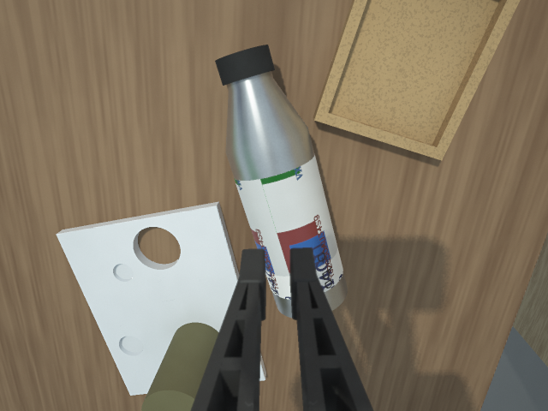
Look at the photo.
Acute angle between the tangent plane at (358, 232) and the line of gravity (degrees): 90
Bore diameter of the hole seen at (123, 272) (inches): 0.6
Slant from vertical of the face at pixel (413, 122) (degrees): 90
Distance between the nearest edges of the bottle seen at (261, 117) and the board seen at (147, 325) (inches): 1.0
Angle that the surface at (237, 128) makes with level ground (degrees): 40
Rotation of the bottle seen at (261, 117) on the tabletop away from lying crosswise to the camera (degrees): 74
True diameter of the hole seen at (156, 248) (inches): 1.4
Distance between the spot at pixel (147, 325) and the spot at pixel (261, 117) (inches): 7.7
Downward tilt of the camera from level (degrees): 69
